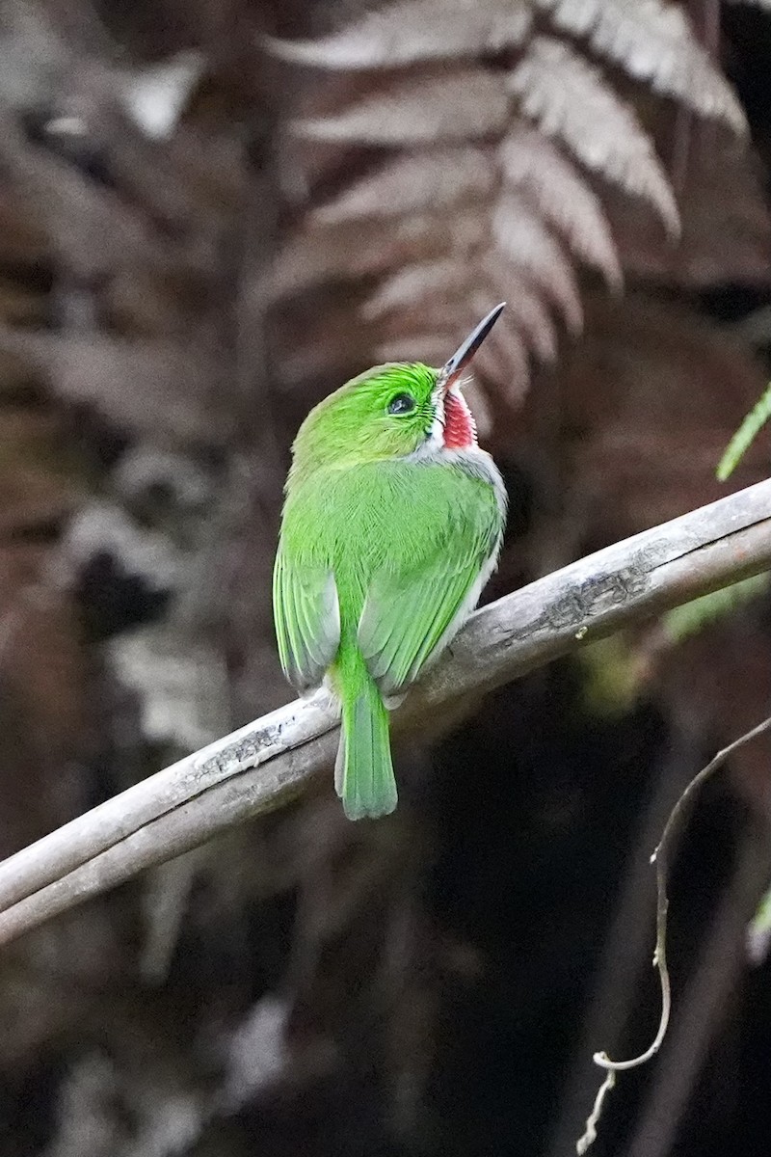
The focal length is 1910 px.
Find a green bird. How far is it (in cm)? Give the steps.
Pixel: (384, 550)
Opposite edges: (346, 814), (491, 310)
Size in pixels = sqrt((491 - 346)^2 + (814 - 310)^2) = 524 px
Real size: about 9.8 cm
Depth = focal length * real size / size in pixels = 1910 * 9.8 / 524 = 35.7 cm
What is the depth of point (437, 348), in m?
0.391
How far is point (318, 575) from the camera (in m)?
0.350
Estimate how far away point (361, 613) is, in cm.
34.4
